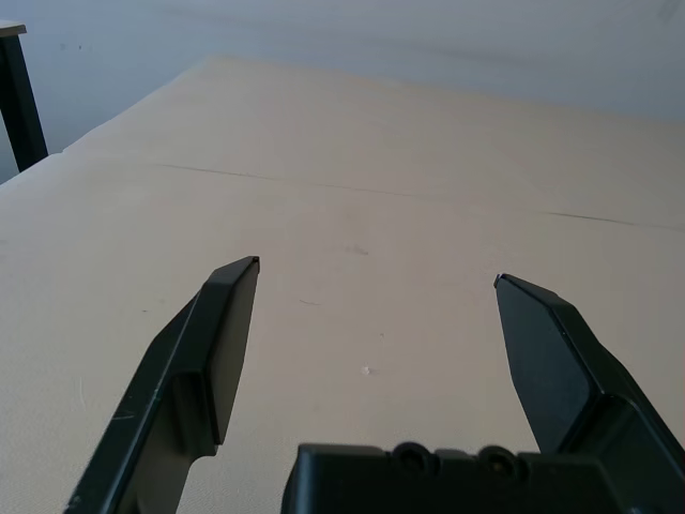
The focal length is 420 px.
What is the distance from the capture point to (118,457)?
2.43 inches

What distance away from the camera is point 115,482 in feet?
0.192

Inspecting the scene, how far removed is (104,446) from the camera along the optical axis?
63mm

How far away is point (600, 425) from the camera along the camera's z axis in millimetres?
82

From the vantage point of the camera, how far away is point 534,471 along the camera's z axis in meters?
0.060

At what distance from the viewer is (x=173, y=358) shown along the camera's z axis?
8.0cm
